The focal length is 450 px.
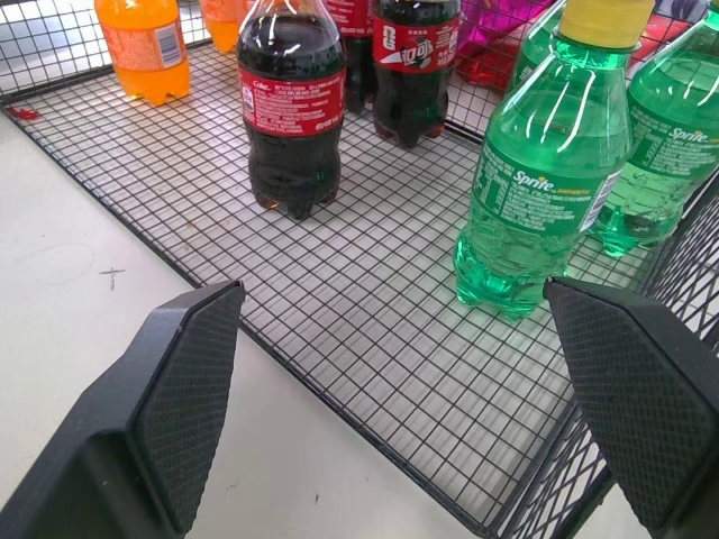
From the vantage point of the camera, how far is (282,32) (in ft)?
0.769

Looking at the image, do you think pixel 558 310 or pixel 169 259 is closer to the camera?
pixel 558 310

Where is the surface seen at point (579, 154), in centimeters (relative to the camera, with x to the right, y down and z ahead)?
(9.1, -4.7, 18.0)

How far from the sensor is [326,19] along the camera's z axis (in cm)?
24.5

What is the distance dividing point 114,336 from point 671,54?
333 millimetres

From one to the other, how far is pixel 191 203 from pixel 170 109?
5.61 inches

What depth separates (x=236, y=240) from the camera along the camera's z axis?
29.1 cm

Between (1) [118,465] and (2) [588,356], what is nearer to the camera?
(1) [118,465]

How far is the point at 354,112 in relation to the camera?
0.400 m

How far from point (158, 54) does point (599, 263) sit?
374 mm

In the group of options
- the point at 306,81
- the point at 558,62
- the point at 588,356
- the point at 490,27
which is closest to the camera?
the point at 588,356

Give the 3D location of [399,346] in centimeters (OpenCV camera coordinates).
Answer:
(2.4, 4.2, 24.3)

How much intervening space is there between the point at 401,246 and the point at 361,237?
0.028 meters

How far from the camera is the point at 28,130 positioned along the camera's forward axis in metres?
0.367

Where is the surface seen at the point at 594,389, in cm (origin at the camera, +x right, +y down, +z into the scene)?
(4.5, 2.3, 8.3)

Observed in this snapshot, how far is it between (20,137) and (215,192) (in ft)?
0.599

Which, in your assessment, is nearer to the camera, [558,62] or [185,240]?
[558,62]

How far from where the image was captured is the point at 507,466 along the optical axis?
0.656ft

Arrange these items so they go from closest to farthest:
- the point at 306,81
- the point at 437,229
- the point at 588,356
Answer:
the point at 588,356
the point at 306,81
the point at 437,229

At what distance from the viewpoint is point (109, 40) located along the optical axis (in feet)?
1.154

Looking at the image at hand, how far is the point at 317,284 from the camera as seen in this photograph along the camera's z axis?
270 mm

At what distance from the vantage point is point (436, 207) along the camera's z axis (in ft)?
1.078

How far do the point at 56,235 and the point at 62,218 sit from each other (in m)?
0.017
